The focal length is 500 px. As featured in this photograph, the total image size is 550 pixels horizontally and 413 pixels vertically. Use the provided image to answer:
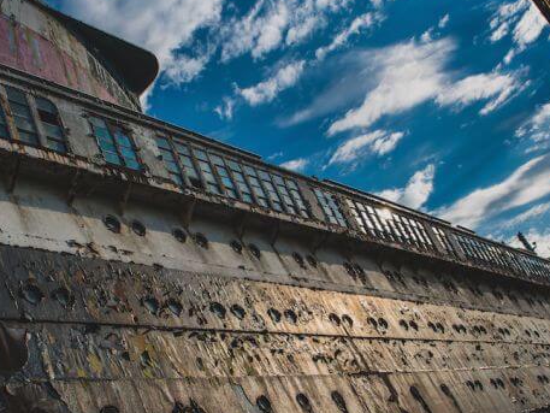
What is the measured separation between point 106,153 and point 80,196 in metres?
1.38

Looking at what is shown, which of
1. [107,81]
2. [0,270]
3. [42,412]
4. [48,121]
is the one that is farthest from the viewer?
[107,81]

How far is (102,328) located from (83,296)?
2.06 ft

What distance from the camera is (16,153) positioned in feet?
27.9

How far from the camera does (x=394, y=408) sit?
11.6 meters

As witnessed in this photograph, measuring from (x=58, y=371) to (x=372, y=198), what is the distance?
15105 mm

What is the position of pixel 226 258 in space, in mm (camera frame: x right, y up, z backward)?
(-1160, -1245, -11765)

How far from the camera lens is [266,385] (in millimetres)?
9231

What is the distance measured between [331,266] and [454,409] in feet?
16.8

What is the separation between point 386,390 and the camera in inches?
473

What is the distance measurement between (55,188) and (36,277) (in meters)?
2.41

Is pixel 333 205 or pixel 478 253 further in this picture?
pixel 478 253

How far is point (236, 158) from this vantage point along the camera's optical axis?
14282mm

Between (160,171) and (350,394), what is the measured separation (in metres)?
6.64

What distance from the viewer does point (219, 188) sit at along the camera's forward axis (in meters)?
12.9

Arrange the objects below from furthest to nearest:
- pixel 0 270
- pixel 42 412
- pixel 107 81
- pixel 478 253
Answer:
pixel 478 253 > pixel 107 81 > pixel 0 270 > pixel 42 412

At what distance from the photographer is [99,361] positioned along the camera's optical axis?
23.7ft

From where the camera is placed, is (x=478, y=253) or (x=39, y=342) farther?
(x=478, y=253)

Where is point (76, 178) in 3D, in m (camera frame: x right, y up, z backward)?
(-3.79, 0.52, -9.35)

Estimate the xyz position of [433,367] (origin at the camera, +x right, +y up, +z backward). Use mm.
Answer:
(4661, -4795, -14857)

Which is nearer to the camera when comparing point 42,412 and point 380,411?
point 42,412

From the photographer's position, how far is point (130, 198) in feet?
34.7

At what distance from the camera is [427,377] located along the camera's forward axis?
14.1 m
